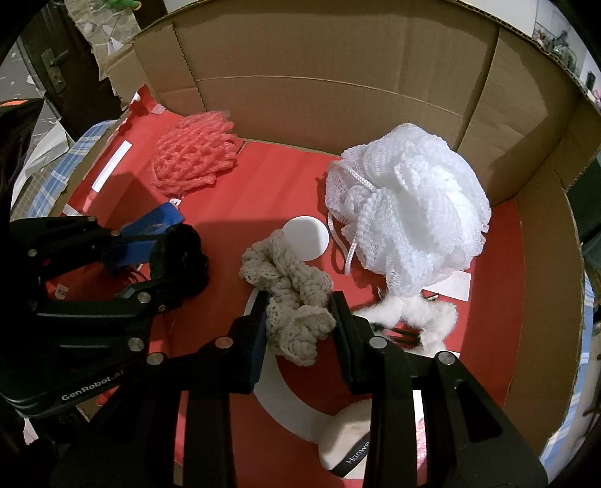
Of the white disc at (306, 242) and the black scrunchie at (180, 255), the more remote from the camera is the white disc.
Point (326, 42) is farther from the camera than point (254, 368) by 1.0 inches.
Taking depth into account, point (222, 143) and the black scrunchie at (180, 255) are 3.4 inches apart.
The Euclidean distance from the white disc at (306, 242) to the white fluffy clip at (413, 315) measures 3.1 inches.
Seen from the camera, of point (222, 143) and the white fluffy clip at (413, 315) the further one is point (222, 143).
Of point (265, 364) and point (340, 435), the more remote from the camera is point (265, 364).
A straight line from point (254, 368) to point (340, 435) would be 2.6 inches long.
